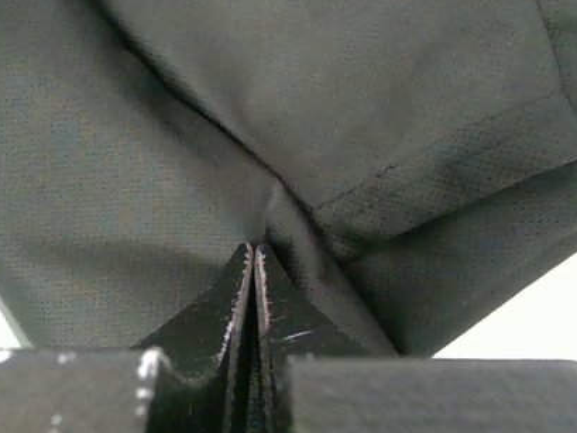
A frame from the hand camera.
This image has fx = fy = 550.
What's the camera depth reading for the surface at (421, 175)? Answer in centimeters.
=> 14.7
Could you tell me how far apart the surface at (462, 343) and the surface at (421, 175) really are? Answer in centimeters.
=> 4.7
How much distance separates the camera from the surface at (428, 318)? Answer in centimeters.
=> 15.0
